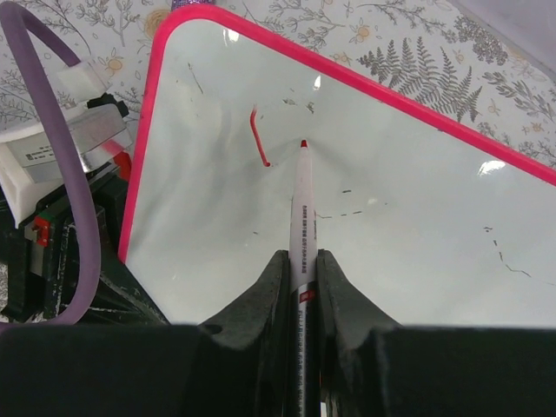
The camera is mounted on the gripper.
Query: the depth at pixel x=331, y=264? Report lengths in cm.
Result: 12.3 cm
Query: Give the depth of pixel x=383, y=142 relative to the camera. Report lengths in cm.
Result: 17.5 cm
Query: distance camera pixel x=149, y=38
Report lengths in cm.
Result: 40.0 cm
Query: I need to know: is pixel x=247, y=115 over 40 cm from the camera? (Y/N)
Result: N
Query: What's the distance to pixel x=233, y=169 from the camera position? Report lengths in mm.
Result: 200 mm
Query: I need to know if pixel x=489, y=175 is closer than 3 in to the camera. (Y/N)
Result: N
